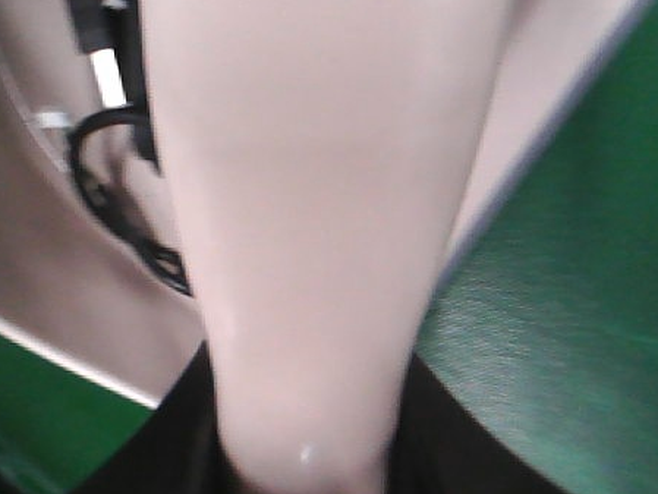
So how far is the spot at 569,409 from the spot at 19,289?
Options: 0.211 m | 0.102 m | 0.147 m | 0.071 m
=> 0.147 m
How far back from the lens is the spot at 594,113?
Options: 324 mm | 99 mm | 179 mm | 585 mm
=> 179 mm
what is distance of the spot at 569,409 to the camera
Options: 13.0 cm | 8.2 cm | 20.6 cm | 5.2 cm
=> 20.6 cm
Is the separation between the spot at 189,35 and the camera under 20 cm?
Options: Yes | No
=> Yes
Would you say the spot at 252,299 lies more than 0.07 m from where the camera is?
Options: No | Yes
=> Yes
